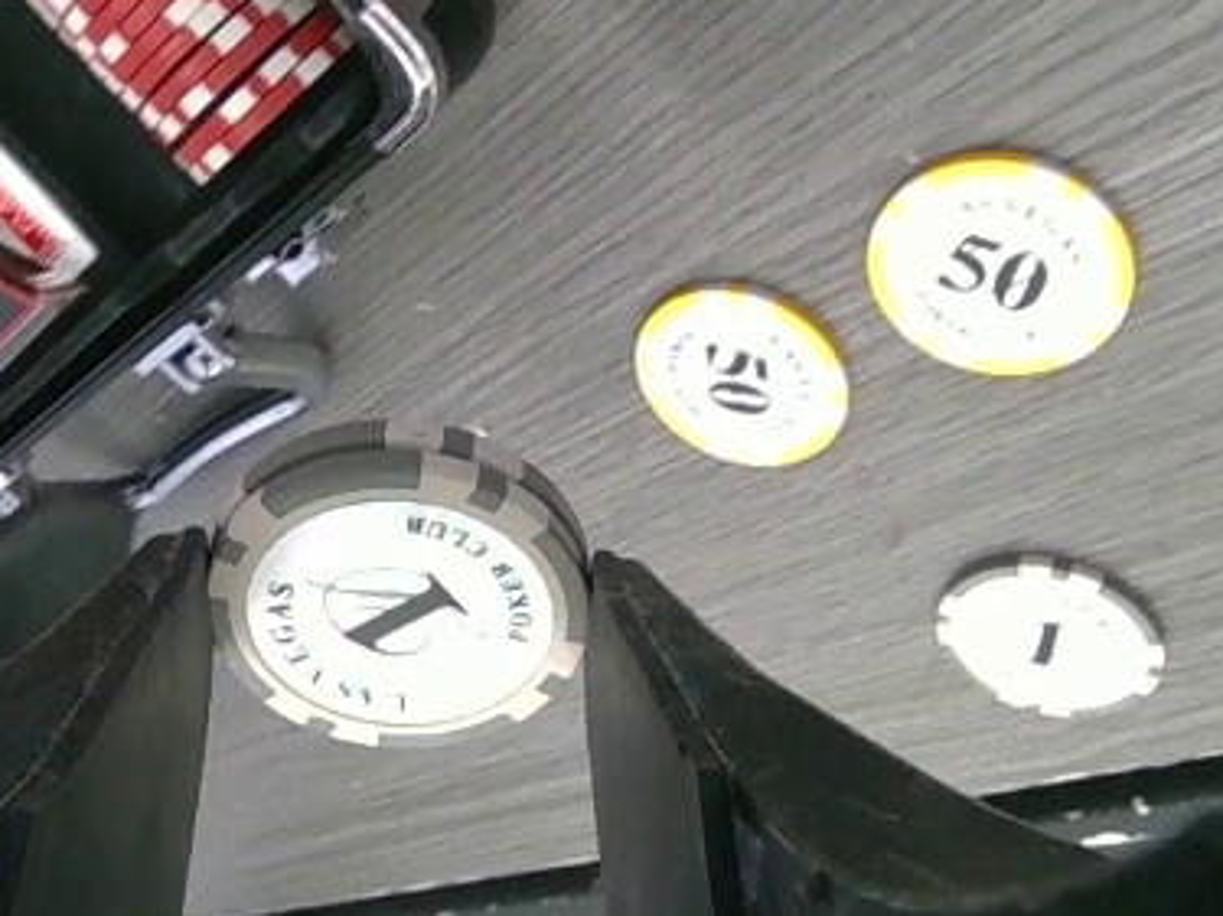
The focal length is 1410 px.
I'd like the distance from the camera to the white chip at (1045, 630).
A: 0.154m
B: 0.262m
B
To grasp the yellow chip at (999, 239), what opening width is needed?
A: 0.021m
B: 0.006m
C: 0.040m
D: 0.011m
C
